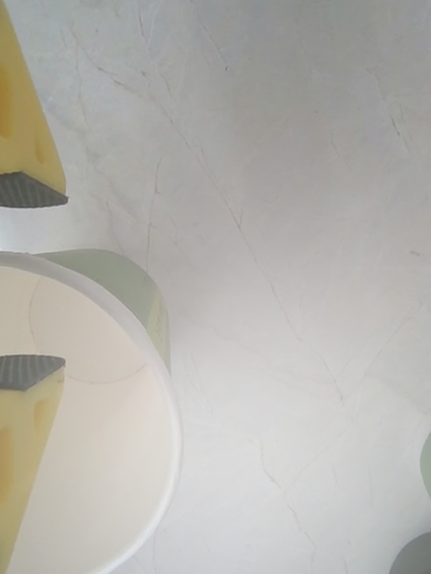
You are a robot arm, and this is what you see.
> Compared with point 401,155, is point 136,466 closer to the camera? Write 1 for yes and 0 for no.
1
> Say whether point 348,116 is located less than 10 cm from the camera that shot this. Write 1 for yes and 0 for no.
0
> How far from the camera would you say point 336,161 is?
about 20.1 cm
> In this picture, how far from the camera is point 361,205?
about 20.5 cm
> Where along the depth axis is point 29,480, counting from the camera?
about 7.5 cm
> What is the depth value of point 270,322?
about 21.5 cm
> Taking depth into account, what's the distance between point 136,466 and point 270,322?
about 9.7 cm
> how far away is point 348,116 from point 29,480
about 18.4 cm
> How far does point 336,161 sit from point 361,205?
about 2.3 cm
